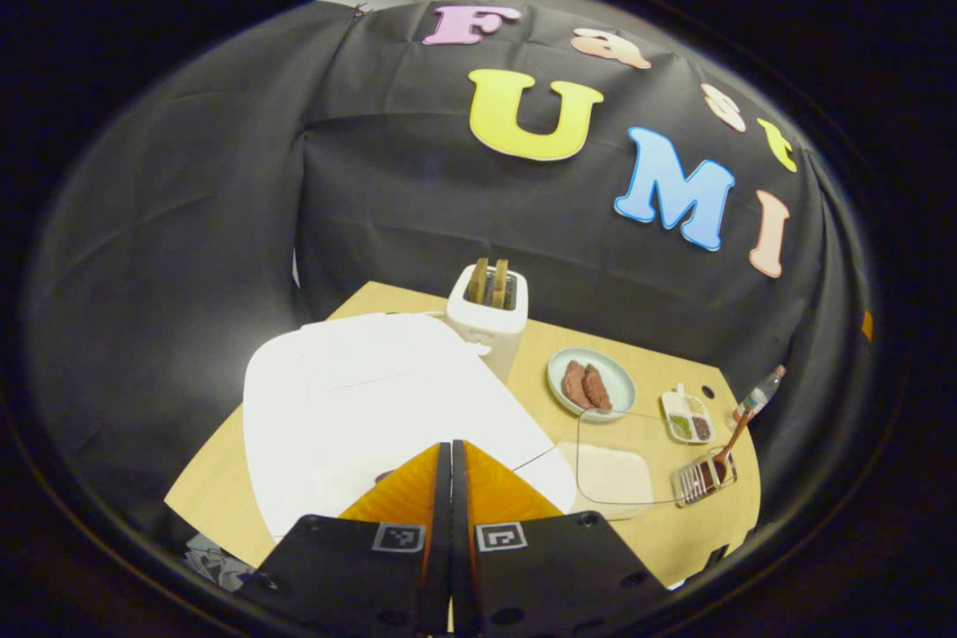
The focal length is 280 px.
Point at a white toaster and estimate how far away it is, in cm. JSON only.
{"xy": [491, 326], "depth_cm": 43.7}
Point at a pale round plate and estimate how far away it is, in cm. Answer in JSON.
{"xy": [617, 379], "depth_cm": 55.8}
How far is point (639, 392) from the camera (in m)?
0.545
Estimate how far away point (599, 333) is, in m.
0.759
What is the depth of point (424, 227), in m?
0.727
